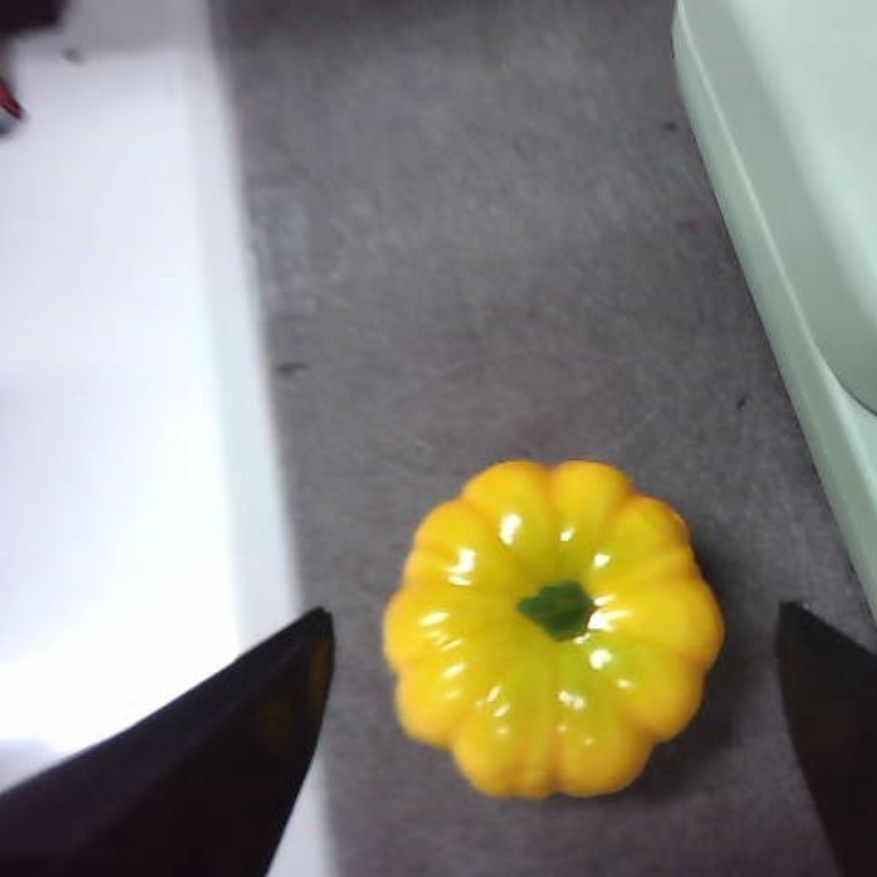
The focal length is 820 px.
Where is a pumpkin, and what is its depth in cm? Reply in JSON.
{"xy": [552, 625], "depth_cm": 18.2}
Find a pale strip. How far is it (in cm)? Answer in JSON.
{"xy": [103, 459], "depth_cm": 25.2}
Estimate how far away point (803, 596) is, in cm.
23.6
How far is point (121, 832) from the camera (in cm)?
7.3
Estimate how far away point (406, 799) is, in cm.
21.7
